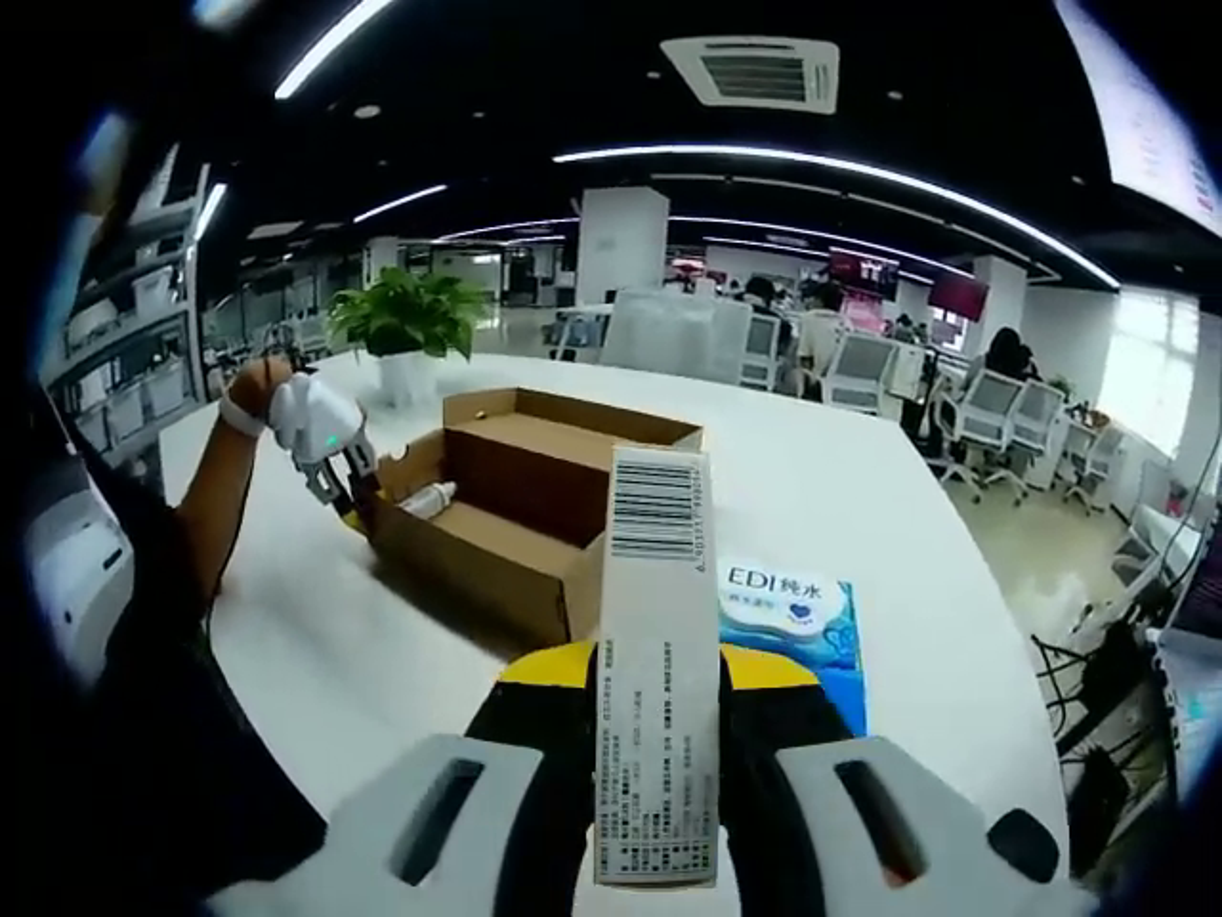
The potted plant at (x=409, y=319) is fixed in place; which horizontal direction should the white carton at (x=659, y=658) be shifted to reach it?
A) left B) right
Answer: A
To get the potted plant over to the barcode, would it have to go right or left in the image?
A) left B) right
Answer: B
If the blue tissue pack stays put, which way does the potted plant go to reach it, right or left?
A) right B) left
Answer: A
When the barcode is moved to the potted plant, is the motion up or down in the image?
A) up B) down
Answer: A
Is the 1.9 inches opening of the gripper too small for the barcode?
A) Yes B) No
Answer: B
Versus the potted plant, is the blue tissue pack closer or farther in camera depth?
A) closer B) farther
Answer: A
